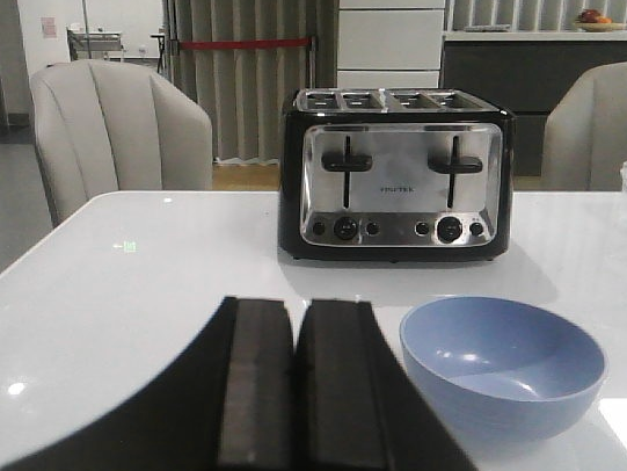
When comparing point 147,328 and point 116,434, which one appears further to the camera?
point 147,328

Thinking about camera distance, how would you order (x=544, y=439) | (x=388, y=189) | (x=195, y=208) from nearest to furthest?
(x=544, y=439)
(x=388, y=189)
(x=195, y=208)

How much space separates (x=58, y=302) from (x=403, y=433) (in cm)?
55.6

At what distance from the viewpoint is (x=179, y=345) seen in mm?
493

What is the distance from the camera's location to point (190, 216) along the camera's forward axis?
0.808m

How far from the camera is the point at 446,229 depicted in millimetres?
634

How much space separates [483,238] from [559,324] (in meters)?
0.212

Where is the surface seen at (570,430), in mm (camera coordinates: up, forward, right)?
(-133, 403, 176)

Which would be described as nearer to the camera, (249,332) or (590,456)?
(249,332)

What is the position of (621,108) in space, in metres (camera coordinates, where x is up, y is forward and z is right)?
(0.359, 1.628, 0.869)

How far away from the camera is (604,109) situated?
163.6cm

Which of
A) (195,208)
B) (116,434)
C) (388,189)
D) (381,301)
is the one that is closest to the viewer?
(116,434)

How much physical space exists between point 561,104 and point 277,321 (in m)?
1.743

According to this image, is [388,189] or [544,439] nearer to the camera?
[544,439]

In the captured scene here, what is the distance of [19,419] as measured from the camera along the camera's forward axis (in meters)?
0.400

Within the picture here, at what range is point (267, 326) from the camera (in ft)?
0.342

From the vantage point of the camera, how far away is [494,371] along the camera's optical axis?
452 millimetres

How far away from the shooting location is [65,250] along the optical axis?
0.690 meters

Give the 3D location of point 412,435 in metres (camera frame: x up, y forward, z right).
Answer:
(-0.027, 0.079, 0.013)

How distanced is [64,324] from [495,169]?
46.0 centimetres

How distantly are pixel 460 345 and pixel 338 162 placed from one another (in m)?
0.233

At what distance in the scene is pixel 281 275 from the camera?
2.055 feet

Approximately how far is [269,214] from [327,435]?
74.9cm
